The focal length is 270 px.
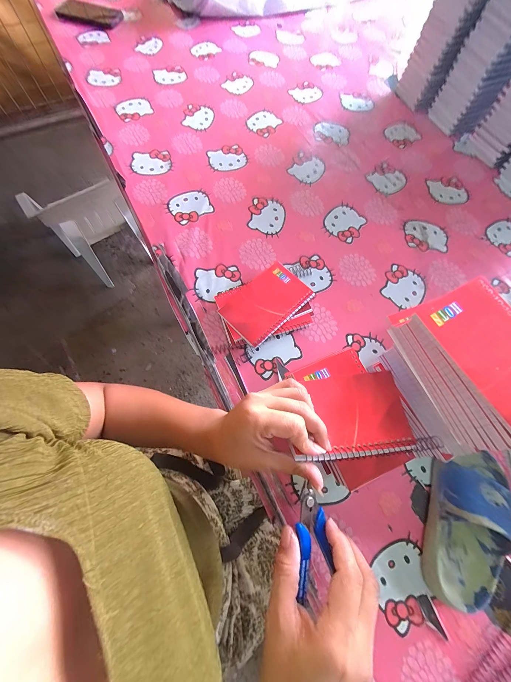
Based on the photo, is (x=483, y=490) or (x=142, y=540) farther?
(x=483, y=490)

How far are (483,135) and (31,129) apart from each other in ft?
5.141

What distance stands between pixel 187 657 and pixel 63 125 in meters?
1.608

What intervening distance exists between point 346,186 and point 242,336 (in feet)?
1.301

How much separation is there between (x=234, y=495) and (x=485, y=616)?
341mm

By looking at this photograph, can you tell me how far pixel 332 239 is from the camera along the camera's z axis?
0.488 metres

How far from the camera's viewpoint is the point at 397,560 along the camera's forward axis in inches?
12.41

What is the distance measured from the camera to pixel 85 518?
163 millimetres

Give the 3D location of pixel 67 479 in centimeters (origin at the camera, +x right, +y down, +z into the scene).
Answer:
(-12.3, 9.1, 17.4)

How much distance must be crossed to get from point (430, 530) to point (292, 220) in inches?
19.90

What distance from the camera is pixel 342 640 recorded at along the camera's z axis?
6.62 inches

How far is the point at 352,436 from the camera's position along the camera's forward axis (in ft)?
0.875

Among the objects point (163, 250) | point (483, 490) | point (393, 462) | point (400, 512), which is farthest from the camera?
point (163, 250)

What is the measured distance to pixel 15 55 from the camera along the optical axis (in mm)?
1050

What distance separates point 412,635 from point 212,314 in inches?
17.98

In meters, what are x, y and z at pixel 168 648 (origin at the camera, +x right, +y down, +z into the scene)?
(-0.055, 0.192, 0.166)

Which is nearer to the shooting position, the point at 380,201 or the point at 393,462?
the point at 393,462

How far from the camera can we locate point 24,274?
1.464 meters

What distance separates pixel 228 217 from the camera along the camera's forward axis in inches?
19.71

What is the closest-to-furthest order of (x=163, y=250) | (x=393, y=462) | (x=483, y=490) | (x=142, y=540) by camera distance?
(x=142, y=540)
(x=393, y=462)
(x=483, y=490)
(x=163, y=250)

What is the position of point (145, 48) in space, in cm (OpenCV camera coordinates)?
(-28.2, -74.8, 67.9)

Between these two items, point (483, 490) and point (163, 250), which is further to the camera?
point (163, 250)

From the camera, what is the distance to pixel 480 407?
0.228 meters
